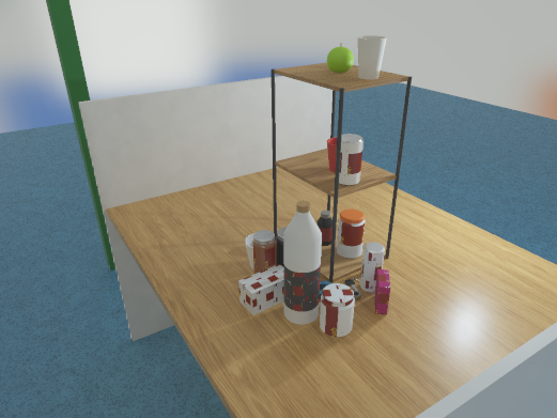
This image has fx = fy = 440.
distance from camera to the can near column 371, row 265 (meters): 1.149
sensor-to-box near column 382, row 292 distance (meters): 1.083
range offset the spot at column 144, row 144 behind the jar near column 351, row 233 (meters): 0.360
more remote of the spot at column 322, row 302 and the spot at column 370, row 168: spot at column 370, row 168
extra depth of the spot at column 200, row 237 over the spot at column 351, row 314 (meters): 0.434
